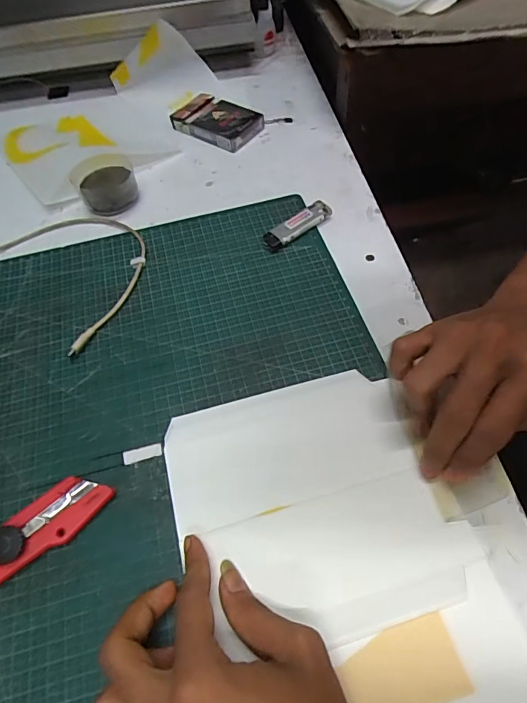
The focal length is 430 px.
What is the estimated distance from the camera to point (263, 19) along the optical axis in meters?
0.606

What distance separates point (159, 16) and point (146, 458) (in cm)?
56.2

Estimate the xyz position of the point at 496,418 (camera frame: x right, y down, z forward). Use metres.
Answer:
(0.130, 0.037, 0.240)

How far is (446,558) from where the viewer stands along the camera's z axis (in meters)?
0.254

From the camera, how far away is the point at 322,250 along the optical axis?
0.407 m

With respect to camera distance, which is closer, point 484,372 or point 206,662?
point 206,662

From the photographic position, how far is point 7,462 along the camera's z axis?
314mm

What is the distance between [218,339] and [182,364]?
36 mm

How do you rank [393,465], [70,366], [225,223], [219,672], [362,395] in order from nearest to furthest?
1. [219,672]
2. [393,465]
3. [362,395]
4. [70,366]
5. [225,223]

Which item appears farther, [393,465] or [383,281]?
[383,281]

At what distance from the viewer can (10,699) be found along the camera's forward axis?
23.8 cm

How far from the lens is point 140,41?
0.575 metres

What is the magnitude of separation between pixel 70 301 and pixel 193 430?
18.5 cm

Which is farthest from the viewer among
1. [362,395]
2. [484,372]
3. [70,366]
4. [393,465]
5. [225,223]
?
[225,223]

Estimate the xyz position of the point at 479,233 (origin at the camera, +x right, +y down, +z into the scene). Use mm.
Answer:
(633, -346, 1262)

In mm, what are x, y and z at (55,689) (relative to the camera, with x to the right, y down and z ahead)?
(-115, 188, 239)

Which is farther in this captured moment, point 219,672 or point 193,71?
point 193,71

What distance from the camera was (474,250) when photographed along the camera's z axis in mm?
1272

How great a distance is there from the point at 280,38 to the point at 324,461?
670 millimetres

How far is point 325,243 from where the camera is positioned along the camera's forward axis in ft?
1.359

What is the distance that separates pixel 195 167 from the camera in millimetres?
503

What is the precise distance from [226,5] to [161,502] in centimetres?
60.5

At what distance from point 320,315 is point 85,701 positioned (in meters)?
0.296
